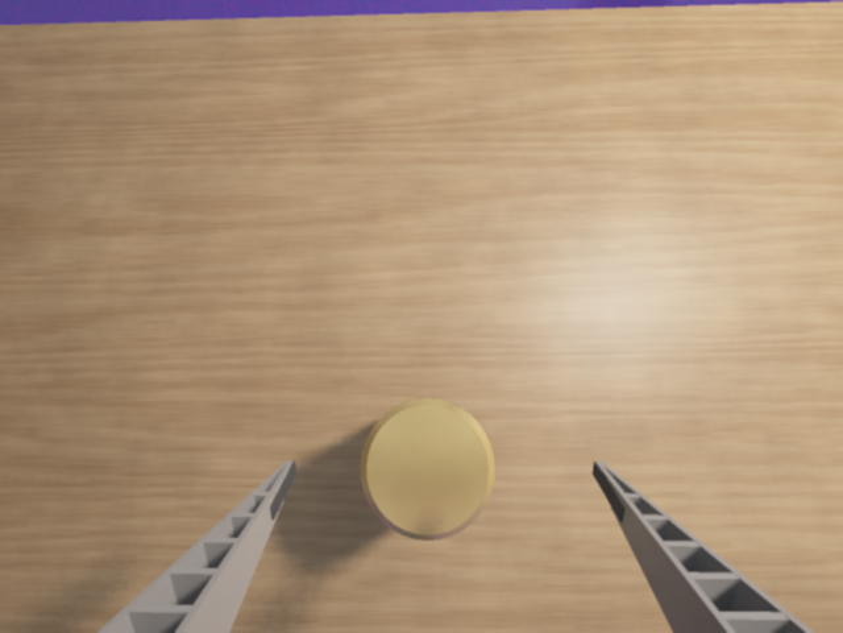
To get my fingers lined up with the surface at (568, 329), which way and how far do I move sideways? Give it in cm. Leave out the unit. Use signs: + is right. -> +11
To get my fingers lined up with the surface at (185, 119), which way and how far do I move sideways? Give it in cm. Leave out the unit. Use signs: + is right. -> -25
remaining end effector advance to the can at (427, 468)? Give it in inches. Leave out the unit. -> 2
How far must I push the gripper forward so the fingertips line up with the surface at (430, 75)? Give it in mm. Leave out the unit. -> 328
